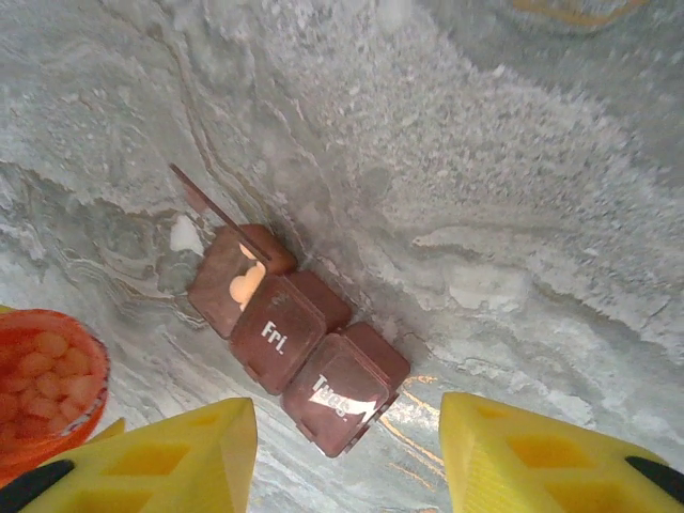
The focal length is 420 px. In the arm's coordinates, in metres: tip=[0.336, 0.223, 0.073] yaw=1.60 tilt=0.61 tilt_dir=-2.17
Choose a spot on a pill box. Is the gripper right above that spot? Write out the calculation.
Pill box: pixel (291, 312)
Where the gripper would land: (428, 344)
Error right in the picture ~ -0.041 m
Error up in the picture ~ 0.012 m
Picture right, in the arm's axes = (cos(yaw), sin(yaw)) = (cos(1.60), sin(1.60)) = (-0.029, 1.000)
Picture up, in the arm's axes = (-sin(yaw), cos(yaw)) = (-1.000, -0.029)
Move = error right * picture right + error up * picture up = -0.041 * (-0.029, 1.000) + 0.012 * (-1.000, -0.029) = (-0.011, -0.041) m
Target = tip + move = (0.336, 0.223) + (-0.011, -0.041) = (0.325, 0.182) m
Length of the move = sqrt((-0.011)**2 + (-0.041)**2) = 0.042 m
Lined up (within 0.02 m)? 0.042 >= 0.02, so no
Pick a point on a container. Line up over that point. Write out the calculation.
Container: pixel (345, 385)
Where the gripper would land: (428, 344)
Error right in the picture ~ -0.020 m
Error up in the picture ~ -0.009 m
Picture right, in the arm's axes = (cos(yaw), sin(yaw)) = (cos(1.60), sin(1.60)) = (-0.029, 1.000)
Picture up, in the arm's axes = (-sin(yaw), cos(yaw)) = (-1.000, -0.029)
Move = error right * picture right + error up * picture up = -0.020 * (-0.029, 1.000) + (-0.009) * (-1.000, -0.029) = (0.010, -0.020) m
Target = tip + move = (0.336, 0.223) + (0.010, -0.020) = (0.346, 0.203) m
Length of the move = sqrt(0.010**2 + (-0.020)**2) = 0.022 m
Lined up before moving (within 0.02 m)? 0.022 >= 0.02, so no
